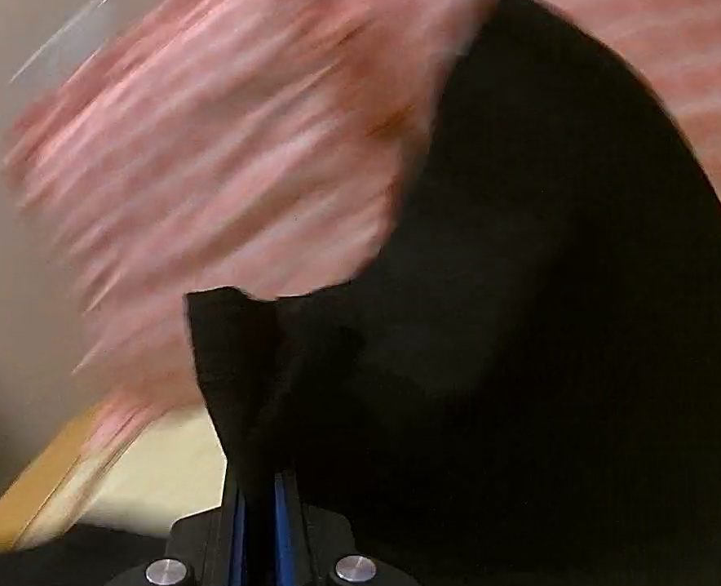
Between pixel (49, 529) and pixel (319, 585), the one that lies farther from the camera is pixel (49, 529).
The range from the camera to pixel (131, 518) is 38.3 cm.
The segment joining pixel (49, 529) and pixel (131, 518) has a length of 13.9 cm.
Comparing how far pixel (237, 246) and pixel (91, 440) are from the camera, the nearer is pixel (237, 246).
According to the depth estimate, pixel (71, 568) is 33.7 cm from the camera.
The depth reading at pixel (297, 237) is 47.1 cm.
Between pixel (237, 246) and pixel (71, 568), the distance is 34.5 cm.
